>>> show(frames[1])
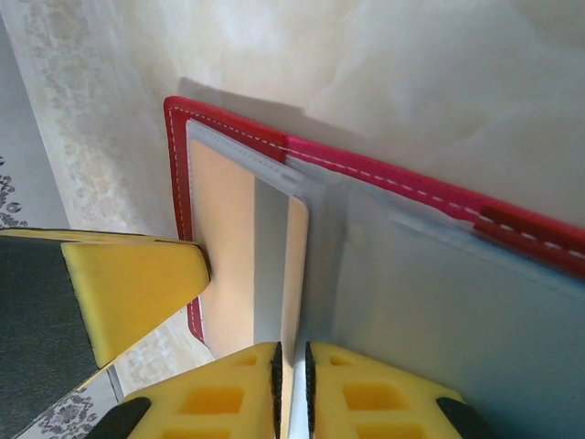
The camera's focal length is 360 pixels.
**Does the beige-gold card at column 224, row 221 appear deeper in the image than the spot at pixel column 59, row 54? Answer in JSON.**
{"estimate": false}

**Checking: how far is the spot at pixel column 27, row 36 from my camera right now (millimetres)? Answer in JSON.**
{"estimate_mm": 280}

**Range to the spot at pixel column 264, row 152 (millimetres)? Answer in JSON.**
{"estimate_mm": 91}

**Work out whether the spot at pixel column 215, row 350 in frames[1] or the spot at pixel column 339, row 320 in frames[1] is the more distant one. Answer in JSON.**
{"estimate": "spot at pixel column 215, row 350 in frames[1]"}

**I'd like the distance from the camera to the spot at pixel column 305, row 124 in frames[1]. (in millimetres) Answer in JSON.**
{"estimate_mm": 82}

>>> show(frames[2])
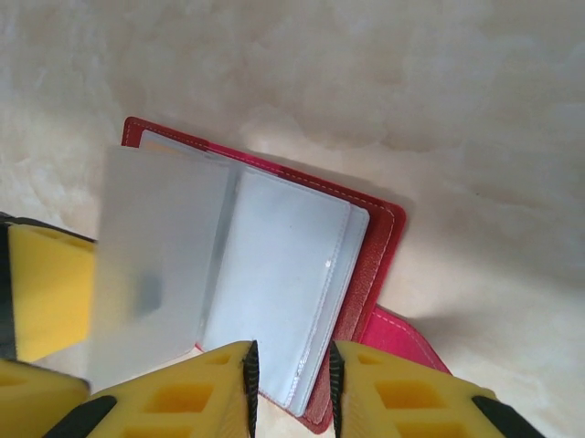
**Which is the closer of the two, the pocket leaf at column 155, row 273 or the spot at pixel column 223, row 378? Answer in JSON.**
{"estimate": "spot at pixel column 223, row 378"}

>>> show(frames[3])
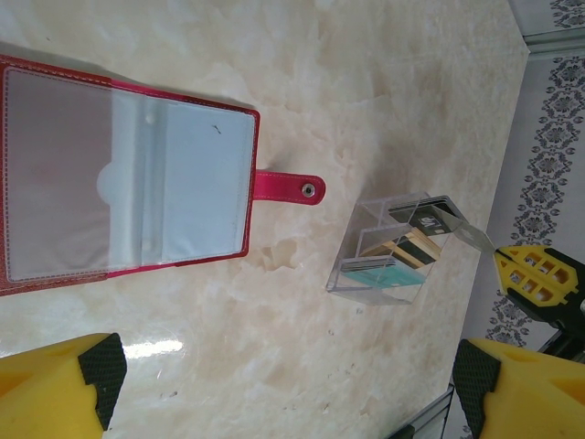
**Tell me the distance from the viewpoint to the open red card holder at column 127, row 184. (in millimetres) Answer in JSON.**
{"estimate_mm": 189}

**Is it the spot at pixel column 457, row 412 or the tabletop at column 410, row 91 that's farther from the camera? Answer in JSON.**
{"estimate": "spot at pixel column 457, row 412"}

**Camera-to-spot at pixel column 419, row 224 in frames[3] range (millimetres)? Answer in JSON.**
{"estimate_mm": 362}

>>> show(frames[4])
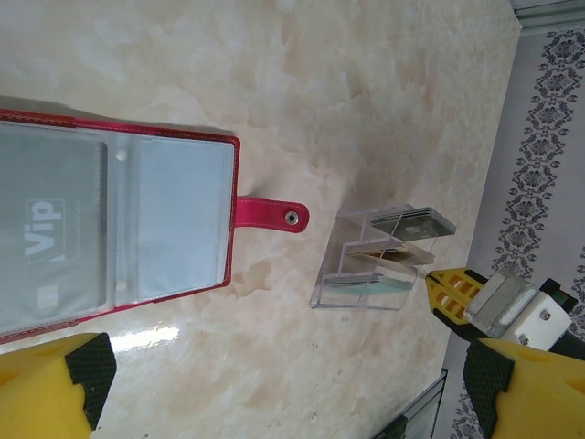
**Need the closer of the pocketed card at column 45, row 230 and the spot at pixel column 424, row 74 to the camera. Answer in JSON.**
{"estimate": "pocketed card at column 45, row 230"}

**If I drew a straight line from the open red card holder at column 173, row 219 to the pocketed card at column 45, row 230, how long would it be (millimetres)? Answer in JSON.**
{"estimate_mm": 65}

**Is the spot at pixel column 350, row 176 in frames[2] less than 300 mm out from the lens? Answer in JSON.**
{"estimate": true}

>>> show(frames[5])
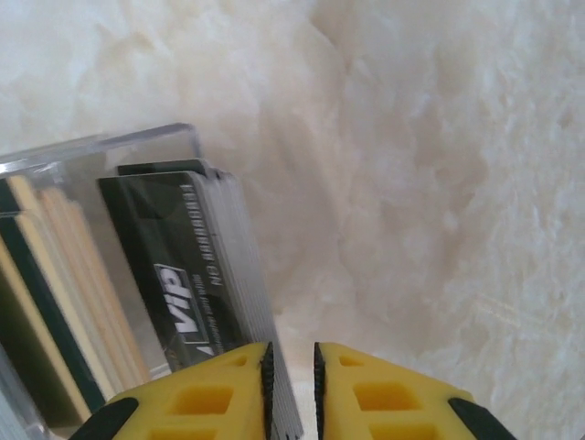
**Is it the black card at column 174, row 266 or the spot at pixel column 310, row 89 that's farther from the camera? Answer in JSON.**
{"estimate": "spot at pixel column 310, row 89"}

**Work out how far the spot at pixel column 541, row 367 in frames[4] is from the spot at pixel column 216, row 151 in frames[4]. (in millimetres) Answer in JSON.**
{"estimate_mm": 190}

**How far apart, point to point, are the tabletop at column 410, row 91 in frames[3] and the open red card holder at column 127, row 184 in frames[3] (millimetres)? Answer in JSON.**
{"estimate_mm": 333}

